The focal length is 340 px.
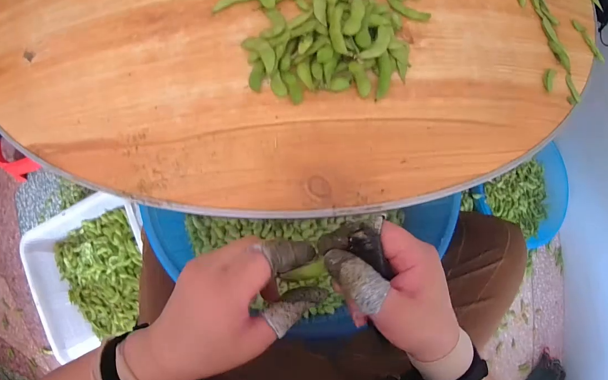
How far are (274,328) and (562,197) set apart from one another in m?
1.22

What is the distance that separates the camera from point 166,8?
0.982 ft

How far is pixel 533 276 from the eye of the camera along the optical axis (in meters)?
1.06

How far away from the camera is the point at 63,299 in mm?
736

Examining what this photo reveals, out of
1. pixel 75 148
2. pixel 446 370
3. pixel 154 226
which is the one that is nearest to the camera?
pixel 446 370

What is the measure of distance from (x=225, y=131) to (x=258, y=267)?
0.417ft

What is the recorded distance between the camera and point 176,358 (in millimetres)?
192

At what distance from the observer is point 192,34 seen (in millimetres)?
295

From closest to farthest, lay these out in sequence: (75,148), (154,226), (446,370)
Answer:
(446,370) → (75,148) → (154,226)

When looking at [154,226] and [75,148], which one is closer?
[75,148]

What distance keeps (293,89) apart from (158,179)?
0.14m

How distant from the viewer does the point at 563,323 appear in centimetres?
103.9

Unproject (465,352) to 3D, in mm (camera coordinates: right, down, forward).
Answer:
(132, 126, 228)

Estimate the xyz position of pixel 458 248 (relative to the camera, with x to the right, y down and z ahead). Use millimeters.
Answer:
(227, 83, 457)

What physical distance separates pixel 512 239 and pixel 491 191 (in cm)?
56.4

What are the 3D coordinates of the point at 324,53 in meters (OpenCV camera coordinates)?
(0.019, -0.114, 0.272)

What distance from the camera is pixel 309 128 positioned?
11.15 inches

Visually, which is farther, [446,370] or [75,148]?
[75,148]

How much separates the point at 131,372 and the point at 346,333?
208 millimetres

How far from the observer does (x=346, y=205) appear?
10.79 inches

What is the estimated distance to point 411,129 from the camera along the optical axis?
288mm

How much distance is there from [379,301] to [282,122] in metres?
0.16
